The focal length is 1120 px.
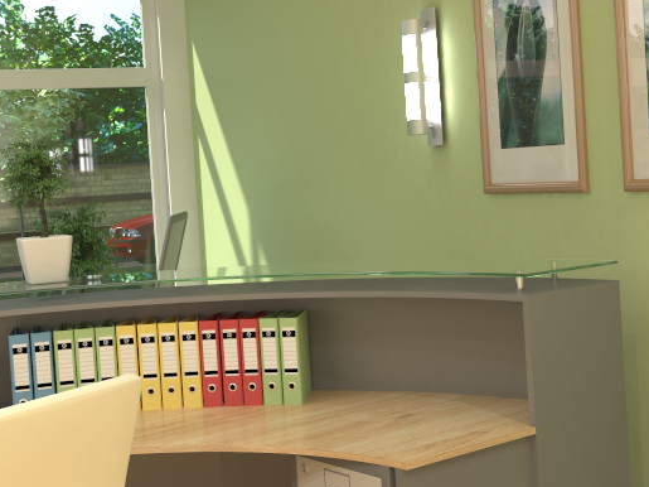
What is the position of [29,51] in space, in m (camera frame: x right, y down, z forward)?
(-2.15, -1.40, 8.19)

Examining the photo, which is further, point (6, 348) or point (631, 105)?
point (6, 348)

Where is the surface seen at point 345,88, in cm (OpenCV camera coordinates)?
(11, -79, 566)

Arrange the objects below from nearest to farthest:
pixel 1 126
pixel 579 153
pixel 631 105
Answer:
pixel 631 105 → pixel 579 153 → pixel 1 126

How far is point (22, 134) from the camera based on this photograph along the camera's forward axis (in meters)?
8.20

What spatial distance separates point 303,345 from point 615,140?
1222 mm

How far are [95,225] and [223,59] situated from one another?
5.60 feet

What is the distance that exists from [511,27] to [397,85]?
103 centimetres

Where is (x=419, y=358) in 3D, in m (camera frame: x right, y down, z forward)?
(0.31, 0.38, 3.69)

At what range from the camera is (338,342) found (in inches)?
150

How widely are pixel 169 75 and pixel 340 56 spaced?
9.97 feet

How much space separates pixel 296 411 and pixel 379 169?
205 centimetres

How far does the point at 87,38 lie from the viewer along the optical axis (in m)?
8.34

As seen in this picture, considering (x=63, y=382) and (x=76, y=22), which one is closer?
(x=63, y=382)

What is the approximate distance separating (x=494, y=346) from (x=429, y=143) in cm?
145

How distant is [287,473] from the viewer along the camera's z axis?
391 centimetres

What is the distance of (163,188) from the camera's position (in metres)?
8.56

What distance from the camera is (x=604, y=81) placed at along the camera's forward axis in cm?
362

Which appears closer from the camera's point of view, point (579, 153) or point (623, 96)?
point (623, 96)

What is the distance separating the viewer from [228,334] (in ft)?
12.0

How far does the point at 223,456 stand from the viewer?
13.0 ft

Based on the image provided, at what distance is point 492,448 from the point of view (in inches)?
119

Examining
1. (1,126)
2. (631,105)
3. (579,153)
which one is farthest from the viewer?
(1,126)
